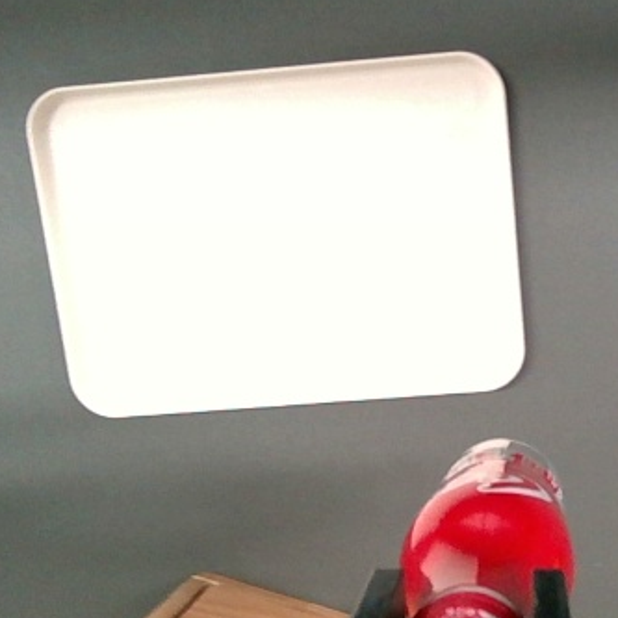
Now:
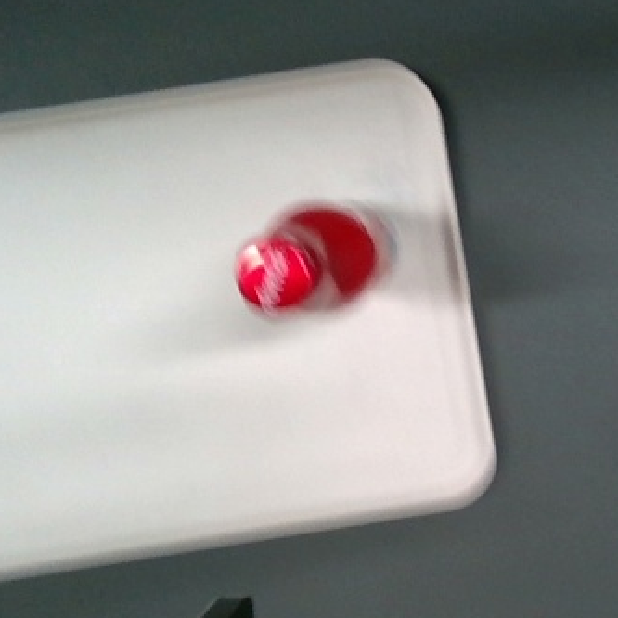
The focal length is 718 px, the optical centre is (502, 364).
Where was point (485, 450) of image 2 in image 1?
[516, 352]
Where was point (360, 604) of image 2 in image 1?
[410, 468]
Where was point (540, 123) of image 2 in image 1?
[578, 105]
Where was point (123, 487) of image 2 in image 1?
[242, 356]
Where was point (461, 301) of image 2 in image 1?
[508, 234]
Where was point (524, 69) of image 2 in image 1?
[568, 65]
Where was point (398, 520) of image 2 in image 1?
[445, 403]
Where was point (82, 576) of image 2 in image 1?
[203, 424]
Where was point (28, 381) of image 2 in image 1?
[185, 269]
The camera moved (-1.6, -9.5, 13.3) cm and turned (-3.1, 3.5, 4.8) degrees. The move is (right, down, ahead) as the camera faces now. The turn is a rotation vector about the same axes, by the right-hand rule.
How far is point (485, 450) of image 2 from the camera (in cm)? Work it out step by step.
Same point in image 1: (516, 352)
Lens distortion: small
Corrected for the turn = (516, 352) rotated by (3.1, -3.5, -4.8) degrees = (469, 314)
Shift in y = 314 - 450 = -136 px
Pixels from centre = 314 - 364 = -50 px
Depth = (focal length · move down - pixels from centre · move ahead) / shift = (718 · (-9.5) - (-50) · 13.3) / (-136) = (-6821 - (-665)) / (-136) = -6156 / (-136) = 45.3 cm
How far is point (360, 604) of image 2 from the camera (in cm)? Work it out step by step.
Same point in image 1: (410, 468)
Lens distortion: small
Corrected for the turn = (410, 468) rotated by (3.1, -3.5, -4.8) degrees = (373, 439)
Shift in y = 439 - 604 = -165 px
Pixels from centre = 439 - 364 = 75 px
Depth = (focal length · move down - pixels from centre · move ahead) / shift = (718 · (-9.5) - 75 · 13.3) / (-165) = (-6821 - 997.5) / (-165) = -7818.5 / (-165) = 47.4 cm
